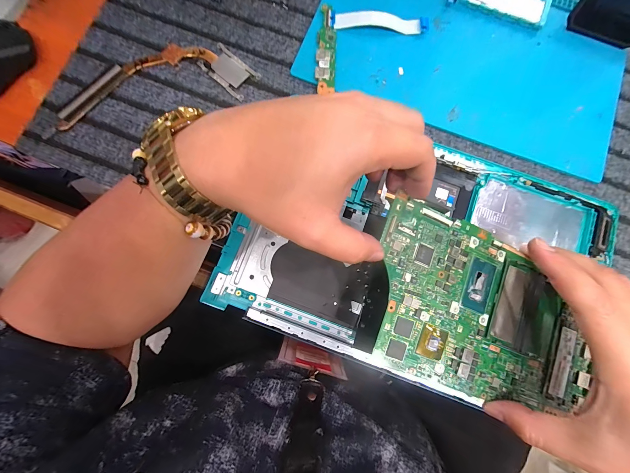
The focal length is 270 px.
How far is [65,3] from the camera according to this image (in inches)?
13.17

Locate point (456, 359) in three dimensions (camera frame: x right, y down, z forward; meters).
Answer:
(0.111, 0.096, 0.212)

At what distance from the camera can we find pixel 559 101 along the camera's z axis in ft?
0.987

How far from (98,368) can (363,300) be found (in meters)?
0.230

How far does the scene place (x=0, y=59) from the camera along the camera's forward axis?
11.10 inches

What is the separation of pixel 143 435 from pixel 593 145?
51.1 cm

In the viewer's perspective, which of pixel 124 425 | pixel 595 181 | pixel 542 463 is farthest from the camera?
pixel 542 463

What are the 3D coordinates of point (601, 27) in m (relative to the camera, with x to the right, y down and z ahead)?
(0.319, -0.232, 0.301)

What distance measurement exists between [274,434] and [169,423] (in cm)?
9.7

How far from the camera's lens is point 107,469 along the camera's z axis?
0.184 m

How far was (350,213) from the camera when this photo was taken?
269mm

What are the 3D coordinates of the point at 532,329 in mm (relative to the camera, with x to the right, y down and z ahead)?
(186, 79, 231)

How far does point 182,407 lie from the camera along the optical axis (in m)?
0.249

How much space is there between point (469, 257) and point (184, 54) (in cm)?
35.4

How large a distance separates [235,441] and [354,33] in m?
0.426

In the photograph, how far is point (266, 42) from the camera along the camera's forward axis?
30.5cm

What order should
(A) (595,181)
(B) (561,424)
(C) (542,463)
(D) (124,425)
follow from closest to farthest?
(B) (561,424) < (D) (124,425) < (A) (595,181) < (C) (542,463)

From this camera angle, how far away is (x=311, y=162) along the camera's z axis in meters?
0.143

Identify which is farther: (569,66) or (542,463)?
(542,463)

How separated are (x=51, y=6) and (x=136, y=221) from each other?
0.380 metres

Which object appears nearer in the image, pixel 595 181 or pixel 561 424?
pixel 561 424

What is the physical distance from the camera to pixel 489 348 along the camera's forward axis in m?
0.221

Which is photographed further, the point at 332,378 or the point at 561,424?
the point at 332,378
